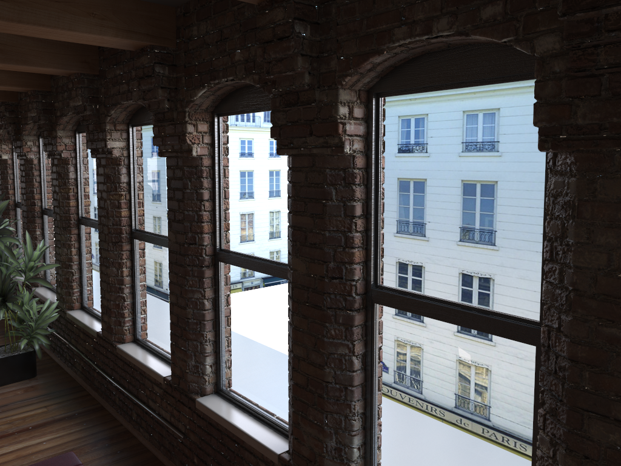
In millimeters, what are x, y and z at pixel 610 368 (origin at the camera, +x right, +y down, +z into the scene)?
(945, 504, 1689)

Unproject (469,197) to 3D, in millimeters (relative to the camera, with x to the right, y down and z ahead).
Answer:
(669, -45, 2258)

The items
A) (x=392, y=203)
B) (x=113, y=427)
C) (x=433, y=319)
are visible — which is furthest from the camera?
(x=113, y=427)

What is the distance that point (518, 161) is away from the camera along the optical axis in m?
2.09

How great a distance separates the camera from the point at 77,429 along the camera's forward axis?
4.74 meters

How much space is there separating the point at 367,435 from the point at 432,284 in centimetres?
91

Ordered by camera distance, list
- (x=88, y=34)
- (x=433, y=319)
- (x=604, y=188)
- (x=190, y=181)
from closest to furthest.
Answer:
(x=604, y=188) → (x=433, y=319) → (x=88, y=34) → (x=190, y=181)

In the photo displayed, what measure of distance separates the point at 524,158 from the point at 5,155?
812 cm

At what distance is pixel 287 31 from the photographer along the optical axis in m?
2.45

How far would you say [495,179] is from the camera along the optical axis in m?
2.17

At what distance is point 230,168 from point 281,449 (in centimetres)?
179

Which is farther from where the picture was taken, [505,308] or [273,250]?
[273,250]

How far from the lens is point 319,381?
2.76m

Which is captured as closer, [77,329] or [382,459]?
[382,459]

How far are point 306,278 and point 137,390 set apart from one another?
261 centimetres

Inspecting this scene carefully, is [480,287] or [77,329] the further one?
[77,329]

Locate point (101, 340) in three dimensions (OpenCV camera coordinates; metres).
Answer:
(-2.02, 1.28, 5.20)

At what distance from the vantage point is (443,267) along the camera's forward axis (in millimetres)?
2379

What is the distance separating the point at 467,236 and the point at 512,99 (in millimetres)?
587

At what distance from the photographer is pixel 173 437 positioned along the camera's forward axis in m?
4.10

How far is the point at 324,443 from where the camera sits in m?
2.76

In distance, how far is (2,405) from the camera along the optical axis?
521cm

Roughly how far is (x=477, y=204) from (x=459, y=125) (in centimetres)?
34
